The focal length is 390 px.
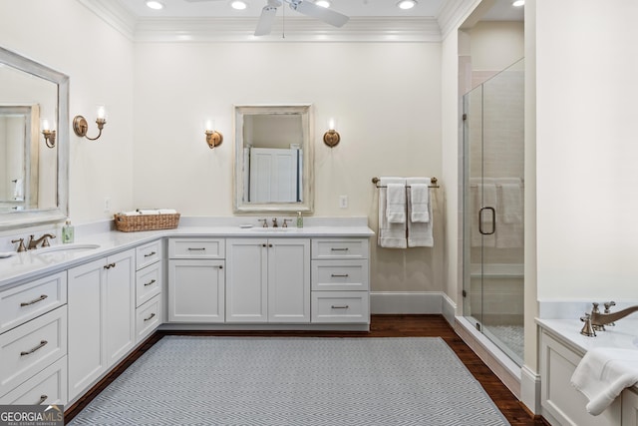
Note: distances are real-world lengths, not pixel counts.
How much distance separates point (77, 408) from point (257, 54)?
310 cm

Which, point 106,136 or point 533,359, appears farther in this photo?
point 106,136

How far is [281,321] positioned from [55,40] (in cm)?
262

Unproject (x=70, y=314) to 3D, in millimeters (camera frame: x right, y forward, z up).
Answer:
(-1276, 1979, -521)

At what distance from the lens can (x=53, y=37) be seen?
2613 millimetres

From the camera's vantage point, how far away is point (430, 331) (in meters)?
3.28

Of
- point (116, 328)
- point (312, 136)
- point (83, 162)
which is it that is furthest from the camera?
point (312, 136)

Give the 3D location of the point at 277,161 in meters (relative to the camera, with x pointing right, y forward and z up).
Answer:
(-0.39, 3.66, 0.49)

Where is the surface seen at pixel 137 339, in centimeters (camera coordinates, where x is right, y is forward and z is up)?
(-128, 272, -89)

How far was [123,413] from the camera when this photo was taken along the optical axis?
2049 mm

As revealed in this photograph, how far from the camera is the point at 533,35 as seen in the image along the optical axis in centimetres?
201

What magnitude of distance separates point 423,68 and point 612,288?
2.50 metres

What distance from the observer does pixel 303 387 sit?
2320 millimetres

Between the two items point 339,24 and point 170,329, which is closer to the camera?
point 339,24

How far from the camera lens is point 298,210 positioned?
3.67 m

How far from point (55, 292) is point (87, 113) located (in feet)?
5.55

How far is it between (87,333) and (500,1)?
3847mm

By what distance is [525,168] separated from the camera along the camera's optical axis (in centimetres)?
212

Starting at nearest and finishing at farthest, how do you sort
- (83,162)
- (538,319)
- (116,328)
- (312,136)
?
(538,319)
(116,328)
(83,162)
(312,136)

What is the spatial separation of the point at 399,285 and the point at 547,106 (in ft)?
7.17

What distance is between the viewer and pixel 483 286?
292 centimetres

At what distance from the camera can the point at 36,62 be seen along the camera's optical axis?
2414 millimetres

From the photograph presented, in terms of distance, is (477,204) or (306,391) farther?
(477,204)
